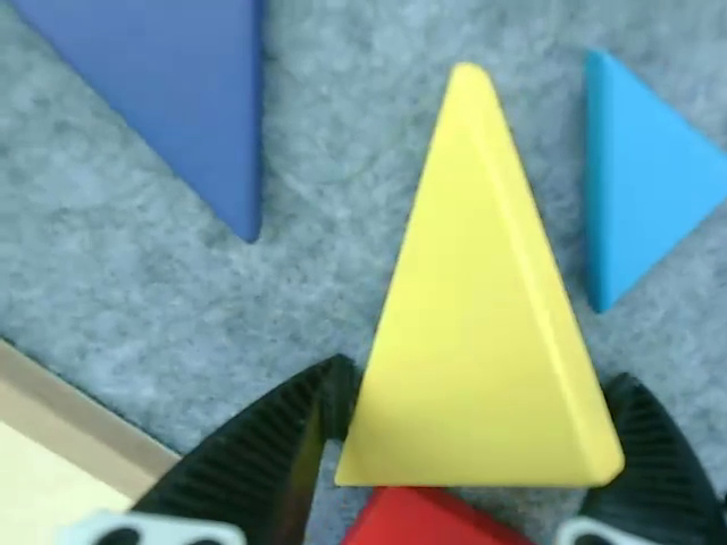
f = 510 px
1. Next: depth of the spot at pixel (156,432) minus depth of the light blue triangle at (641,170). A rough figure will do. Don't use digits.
three centimetres
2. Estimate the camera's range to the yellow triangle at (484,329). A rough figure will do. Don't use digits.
nine centimetres
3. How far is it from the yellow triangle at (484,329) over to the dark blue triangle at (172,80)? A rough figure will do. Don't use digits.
six centimetres
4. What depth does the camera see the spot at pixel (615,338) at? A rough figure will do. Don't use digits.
eleven centimetres
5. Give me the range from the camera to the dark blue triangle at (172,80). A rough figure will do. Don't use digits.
eight centimetres
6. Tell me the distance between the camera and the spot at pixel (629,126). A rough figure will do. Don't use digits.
eight centimetres
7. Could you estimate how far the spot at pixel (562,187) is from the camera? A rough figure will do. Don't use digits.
ten centimetres
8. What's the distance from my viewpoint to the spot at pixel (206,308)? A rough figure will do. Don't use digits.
eleven centimetres
